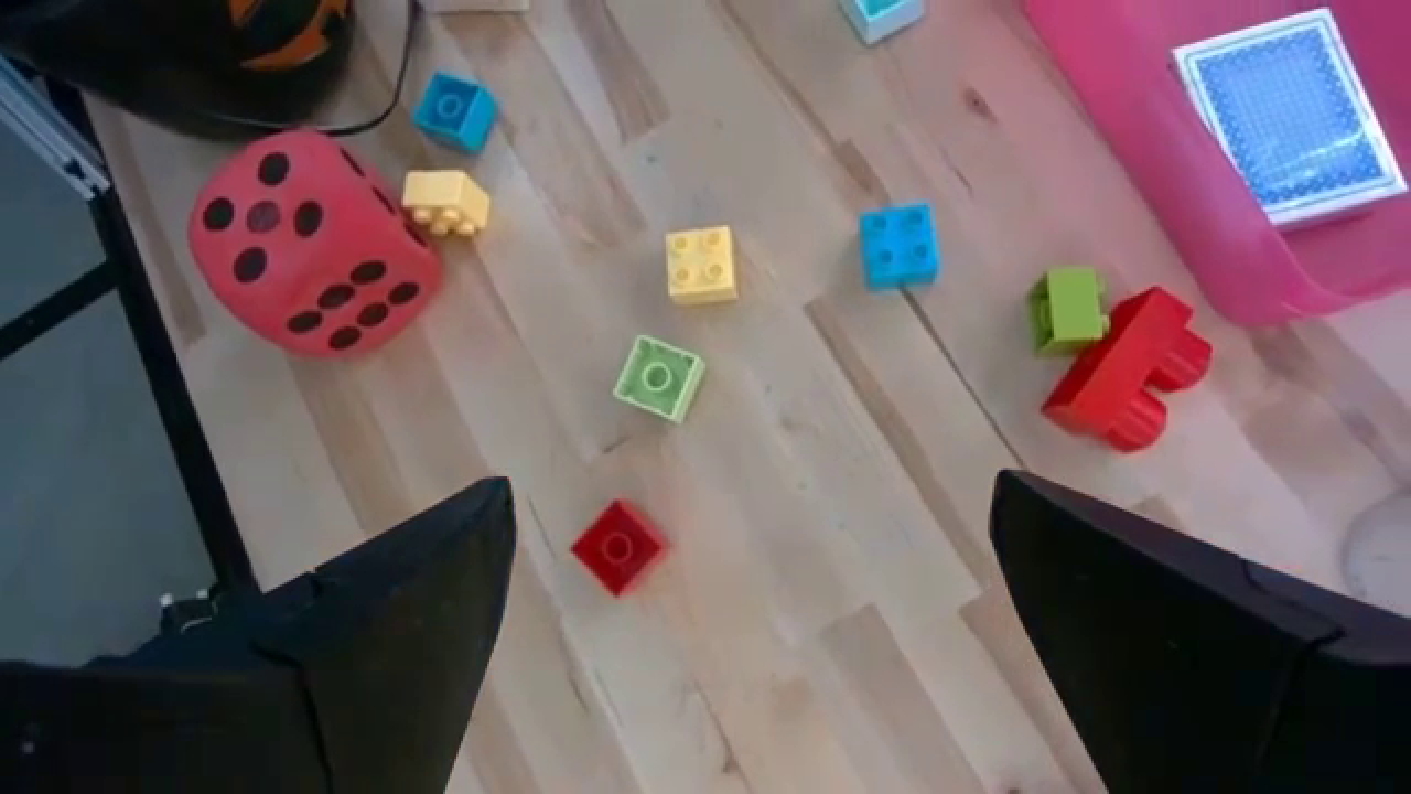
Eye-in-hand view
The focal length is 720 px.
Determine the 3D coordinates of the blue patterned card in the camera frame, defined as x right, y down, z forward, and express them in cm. 25.3, -12.6, 30.8
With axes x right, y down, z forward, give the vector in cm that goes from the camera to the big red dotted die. -17.2, -6.9, 31.6
